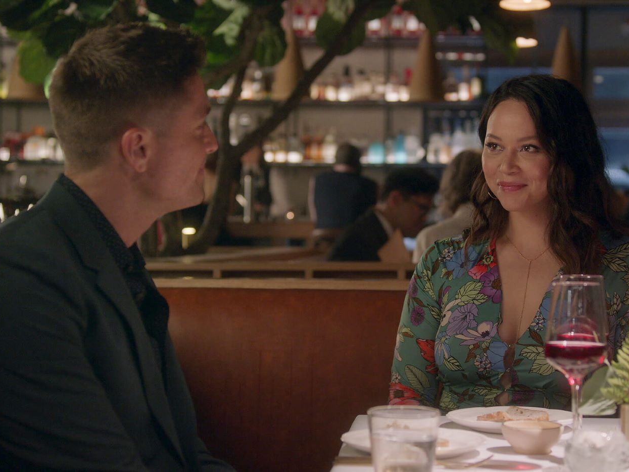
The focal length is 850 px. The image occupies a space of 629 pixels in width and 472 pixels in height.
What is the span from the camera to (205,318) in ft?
7.95

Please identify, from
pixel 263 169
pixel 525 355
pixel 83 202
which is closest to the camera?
pixel 83 202

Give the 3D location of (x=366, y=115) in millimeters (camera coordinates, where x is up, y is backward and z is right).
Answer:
(1047, -7368, 452)

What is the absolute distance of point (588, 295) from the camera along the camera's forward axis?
1.19 metres

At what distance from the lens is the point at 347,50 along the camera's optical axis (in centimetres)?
352

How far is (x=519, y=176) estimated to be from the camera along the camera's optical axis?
197 cm

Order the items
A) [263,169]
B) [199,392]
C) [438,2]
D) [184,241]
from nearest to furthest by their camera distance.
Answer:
[199,392] < [438,2] < [184,241] < [263,169]

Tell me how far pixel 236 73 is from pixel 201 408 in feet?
5.55

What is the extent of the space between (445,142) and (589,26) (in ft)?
7.34

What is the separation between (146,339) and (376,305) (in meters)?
1.11

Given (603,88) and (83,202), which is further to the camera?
(603,88)

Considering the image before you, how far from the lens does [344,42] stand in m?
3.42

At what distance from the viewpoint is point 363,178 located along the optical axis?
593 centimetres

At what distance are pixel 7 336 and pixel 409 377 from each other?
1.08 metres

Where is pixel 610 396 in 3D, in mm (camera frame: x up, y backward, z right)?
(-229, -1203, 421)

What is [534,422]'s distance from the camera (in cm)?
133

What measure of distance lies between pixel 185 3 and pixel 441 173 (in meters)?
4.77

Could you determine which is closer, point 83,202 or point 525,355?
point 83,202

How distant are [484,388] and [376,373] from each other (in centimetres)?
52

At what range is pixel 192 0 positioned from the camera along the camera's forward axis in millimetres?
2675

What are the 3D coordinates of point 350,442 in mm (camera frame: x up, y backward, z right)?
(-320, -1312, 55)

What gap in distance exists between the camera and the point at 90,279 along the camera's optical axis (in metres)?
1.29

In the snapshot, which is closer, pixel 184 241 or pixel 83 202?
pixel 83 202
